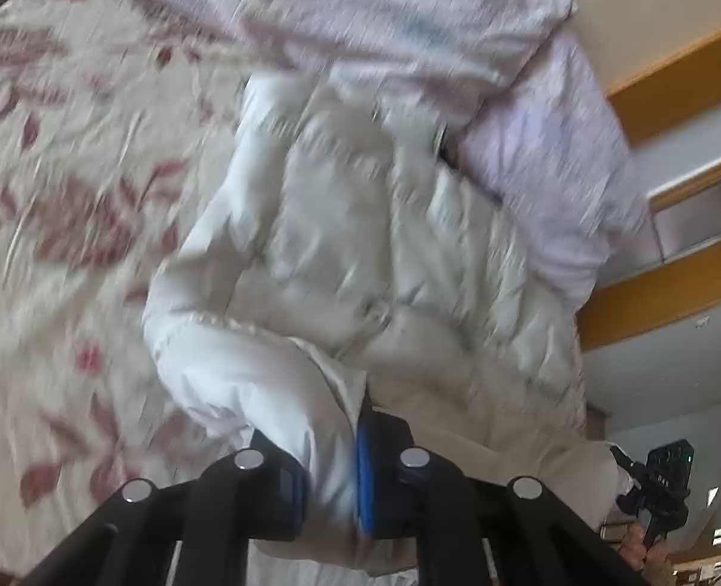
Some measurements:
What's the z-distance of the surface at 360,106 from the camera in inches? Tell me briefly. 13.9 inches from the camera.
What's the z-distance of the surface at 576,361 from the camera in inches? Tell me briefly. 28.1 inches from the camera.
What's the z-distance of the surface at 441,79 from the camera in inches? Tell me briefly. 14.8 inches from the camera.
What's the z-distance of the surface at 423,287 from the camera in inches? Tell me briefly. 13.5 inches from the camera.
